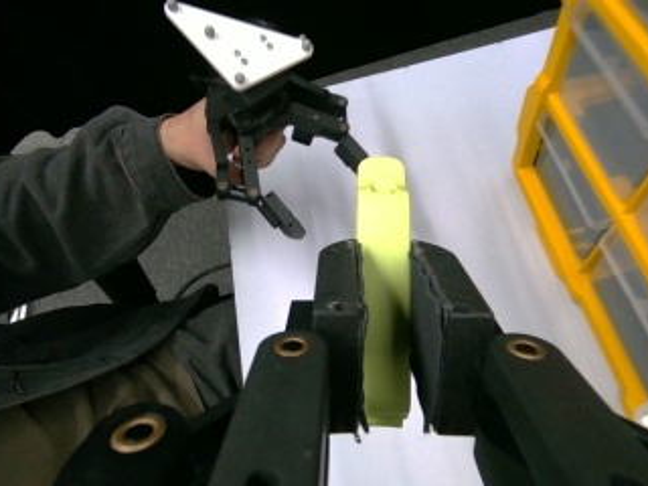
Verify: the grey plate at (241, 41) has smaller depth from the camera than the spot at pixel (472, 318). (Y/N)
N
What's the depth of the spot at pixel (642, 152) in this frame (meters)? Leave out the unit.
0.26
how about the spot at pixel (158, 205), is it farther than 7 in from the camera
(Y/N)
Y
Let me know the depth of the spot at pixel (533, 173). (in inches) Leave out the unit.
17
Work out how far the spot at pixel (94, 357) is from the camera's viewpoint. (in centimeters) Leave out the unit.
45
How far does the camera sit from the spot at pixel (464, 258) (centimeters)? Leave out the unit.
43
